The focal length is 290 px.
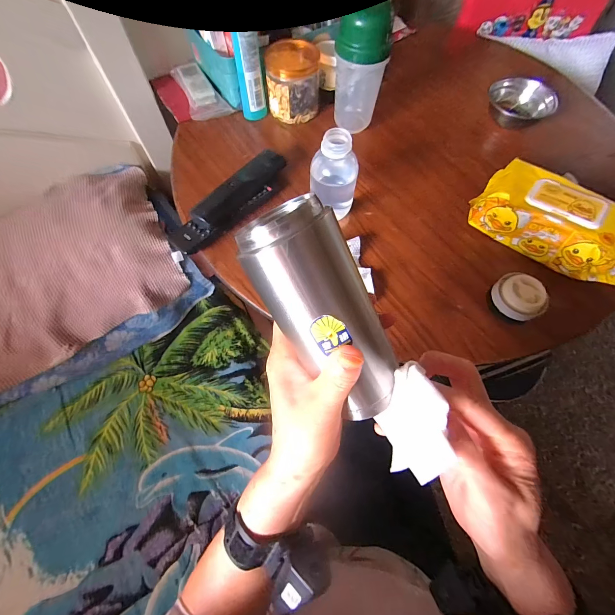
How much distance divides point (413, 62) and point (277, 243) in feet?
2.55

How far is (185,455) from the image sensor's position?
595mm

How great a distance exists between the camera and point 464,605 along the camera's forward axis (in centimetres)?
23.8

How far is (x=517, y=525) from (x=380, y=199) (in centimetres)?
46.3

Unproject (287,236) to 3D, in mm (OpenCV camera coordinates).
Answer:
(-12, -42, 173)

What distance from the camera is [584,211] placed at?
0.40 m

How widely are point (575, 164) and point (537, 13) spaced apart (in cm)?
54.6

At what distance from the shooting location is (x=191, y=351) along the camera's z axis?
0.67 meters

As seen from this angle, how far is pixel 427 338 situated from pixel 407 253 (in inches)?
5.69

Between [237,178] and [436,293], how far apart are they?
35.8 cm

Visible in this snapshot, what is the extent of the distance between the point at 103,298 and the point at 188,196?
11.03 inches

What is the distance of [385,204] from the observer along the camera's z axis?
0.51 metres

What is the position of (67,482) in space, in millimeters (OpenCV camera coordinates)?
(-462, 336, 566)

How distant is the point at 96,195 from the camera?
61.0cm

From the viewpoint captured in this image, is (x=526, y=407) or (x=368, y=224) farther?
(x=526, y=407)

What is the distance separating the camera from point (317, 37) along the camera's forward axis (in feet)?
1.82

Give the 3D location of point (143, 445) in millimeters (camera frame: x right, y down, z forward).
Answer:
(-337, 283, 603)

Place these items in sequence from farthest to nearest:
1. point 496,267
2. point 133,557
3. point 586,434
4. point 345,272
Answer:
point 586,434 → point 133,557 → point 496,267 → point 345,272

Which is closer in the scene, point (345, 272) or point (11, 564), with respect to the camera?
point (345, 272)

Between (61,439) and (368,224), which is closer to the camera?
(368,224)

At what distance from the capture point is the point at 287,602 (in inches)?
8.98

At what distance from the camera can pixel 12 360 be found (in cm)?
56.2

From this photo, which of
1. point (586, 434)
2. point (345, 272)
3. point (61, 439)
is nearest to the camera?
point (345, 272)
